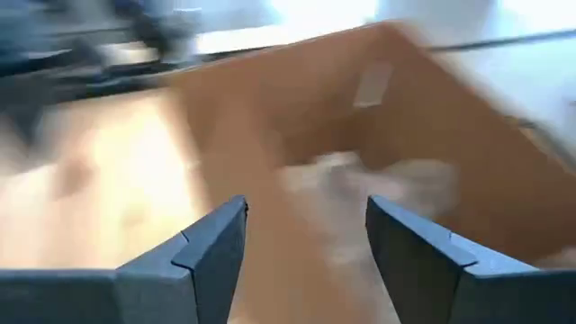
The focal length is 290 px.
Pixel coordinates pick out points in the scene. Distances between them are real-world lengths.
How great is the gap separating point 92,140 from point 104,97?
0.108m

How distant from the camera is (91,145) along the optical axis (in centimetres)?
51.7

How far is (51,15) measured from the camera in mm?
251

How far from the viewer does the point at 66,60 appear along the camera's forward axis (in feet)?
0.855

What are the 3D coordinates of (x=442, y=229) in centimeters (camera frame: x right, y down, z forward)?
(4.0, 1.8, 7.6)

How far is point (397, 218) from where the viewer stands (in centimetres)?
8.4

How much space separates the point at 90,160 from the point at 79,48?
0.983 ft

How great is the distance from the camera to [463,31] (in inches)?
25.27

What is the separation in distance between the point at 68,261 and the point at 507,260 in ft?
1.685

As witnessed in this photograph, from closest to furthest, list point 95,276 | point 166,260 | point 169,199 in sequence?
point 95,276
point 166,260
point 169,199

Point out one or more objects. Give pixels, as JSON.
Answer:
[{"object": "cardboard box", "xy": [378, 117]}]

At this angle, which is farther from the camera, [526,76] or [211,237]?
[526,76]

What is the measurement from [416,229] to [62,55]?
31.5cm

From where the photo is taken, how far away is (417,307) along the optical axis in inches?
2.91

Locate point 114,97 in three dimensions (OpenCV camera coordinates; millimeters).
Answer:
(-350, -131, 580)

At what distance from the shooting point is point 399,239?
0.268 feet

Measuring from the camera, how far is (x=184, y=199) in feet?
1.535

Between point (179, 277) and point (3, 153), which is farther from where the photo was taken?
point (3, 153)
